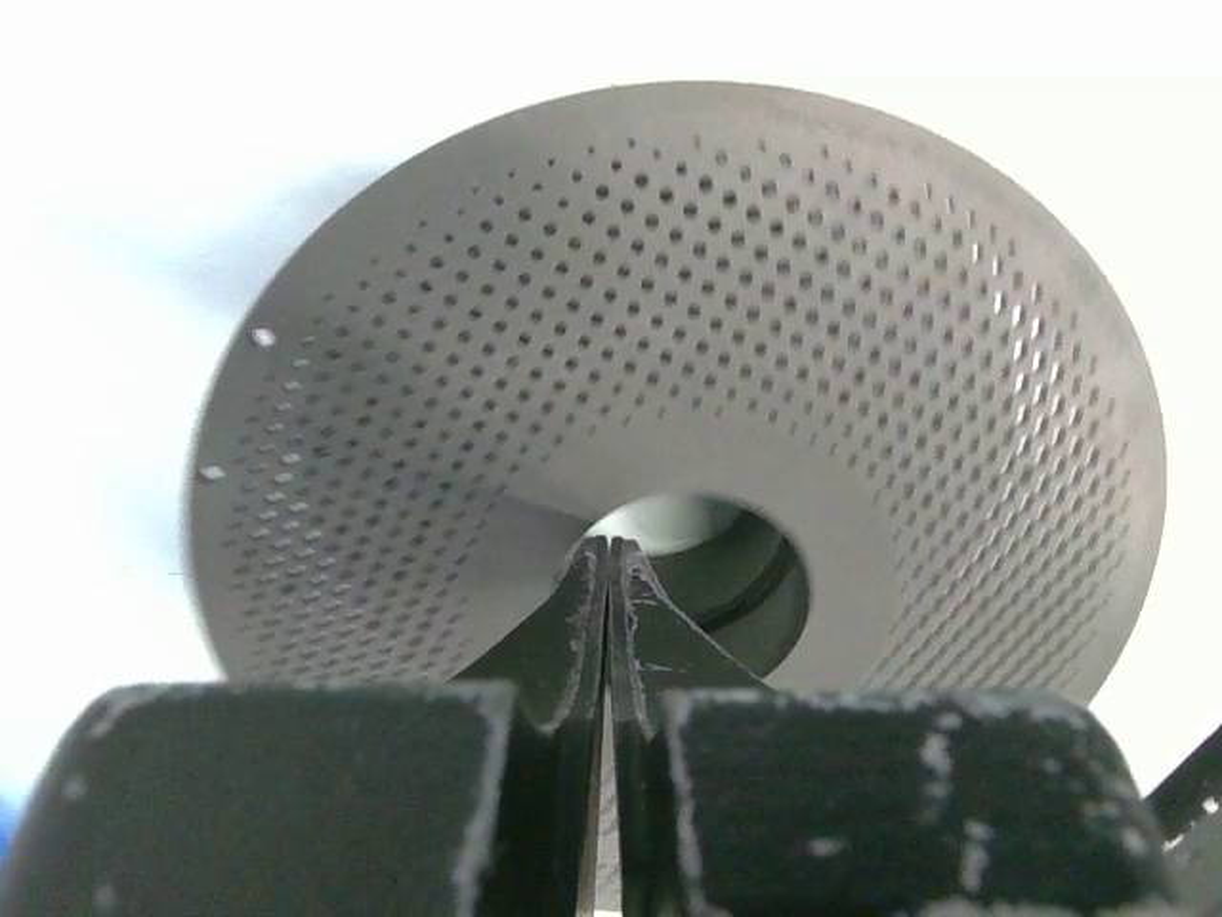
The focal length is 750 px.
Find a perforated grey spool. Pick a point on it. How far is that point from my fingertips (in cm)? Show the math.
Where the fingertips would meet: at (608, 553), depth ≈ 14.9 cm
Perforated grey spool: at (770, 300), depth ≈ 13.5 cm
Forward = object depth - fingertip depth = 13.5 - 14.9 = -1.4 cm
Right of the fingertips ≈ 2.9 cm
Down from the fingertips ≈ -4.7 cm
Distance = sqrt(forward^2 + right^2 + down^2) = sqrt((-1.4)^2 + 2.9^2 + (-4.7)^2) = 5.7 cm
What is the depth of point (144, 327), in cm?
19.4
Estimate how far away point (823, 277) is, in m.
0.13
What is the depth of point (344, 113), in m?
0.17
